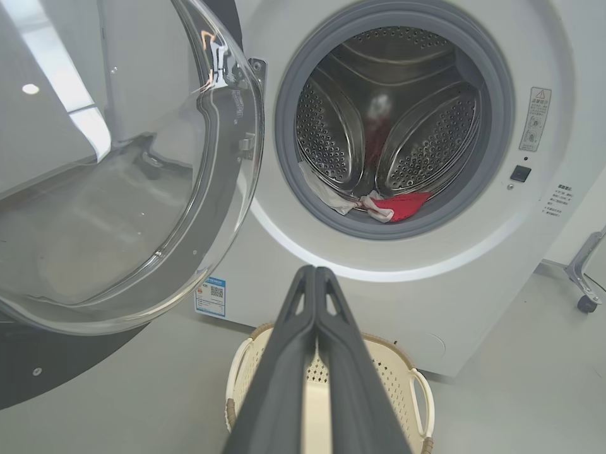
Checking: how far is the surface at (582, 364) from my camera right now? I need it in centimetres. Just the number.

73

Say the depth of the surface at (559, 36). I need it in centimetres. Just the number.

30

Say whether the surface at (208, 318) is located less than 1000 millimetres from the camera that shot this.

yes

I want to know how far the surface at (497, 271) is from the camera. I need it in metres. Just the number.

0.44

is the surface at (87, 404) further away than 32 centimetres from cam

yes

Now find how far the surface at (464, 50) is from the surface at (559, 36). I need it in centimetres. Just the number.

9

